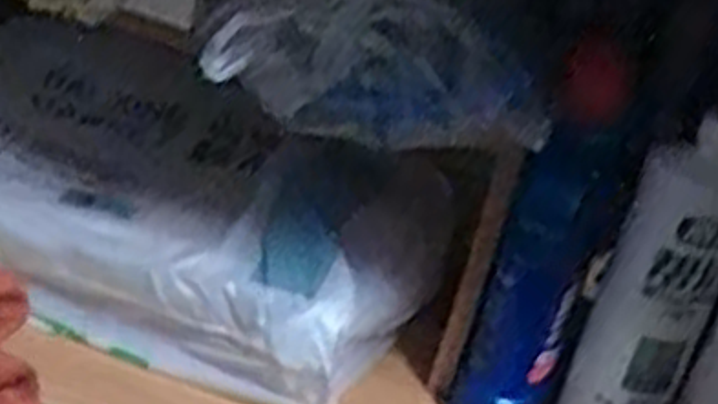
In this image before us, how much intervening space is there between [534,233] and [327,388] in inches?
6.87

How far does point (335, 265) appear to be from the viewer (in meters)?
0.88

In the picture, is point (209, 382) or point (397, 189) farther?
point (397, 189)

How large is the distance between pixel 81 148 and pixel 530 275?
35.1 centimetres

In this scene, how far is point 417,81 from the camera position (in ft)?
2.57

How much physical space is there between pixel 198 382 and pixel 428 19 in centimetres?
30.3

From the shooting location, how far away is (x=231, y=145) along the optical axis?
1001 mm

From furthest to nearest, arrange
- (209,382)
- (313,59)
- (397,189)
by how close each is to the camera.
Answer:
(397,189), (209,382), (313,59)

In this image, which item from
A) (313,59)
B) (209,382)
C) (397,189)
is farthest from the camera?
(397,189)

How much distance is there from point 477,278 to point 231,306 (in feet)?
0.59

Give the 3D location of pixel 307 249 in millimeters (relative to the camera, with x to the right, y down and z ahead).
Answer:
(-36, 34, 896)

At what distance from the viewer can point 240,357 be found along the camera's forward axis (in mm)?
870

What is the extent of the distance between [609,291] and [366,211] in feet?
0.71

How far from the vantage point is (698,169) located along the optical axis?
0.85 meters

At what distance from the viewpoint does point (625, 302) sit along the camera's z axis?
0.86 metres

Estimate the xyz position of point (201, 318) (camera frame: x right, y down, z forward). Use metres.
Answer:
(-0.109, 0.081, 0.875)

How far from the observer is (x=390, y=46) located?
79.0cm

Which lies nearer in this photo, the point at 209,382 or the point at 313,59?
the point at 313,59

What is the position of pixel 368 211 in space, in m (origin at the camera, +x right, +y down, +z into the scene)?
(0.007, 0.007, 0.996)

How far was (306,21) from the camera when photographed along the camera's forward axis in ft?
2.61

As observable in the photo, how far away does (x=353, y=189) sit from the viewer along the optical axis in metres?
1.00

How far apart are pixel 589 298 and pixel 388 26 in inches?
9.59

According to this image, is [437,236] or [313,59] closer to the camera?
[313,59]
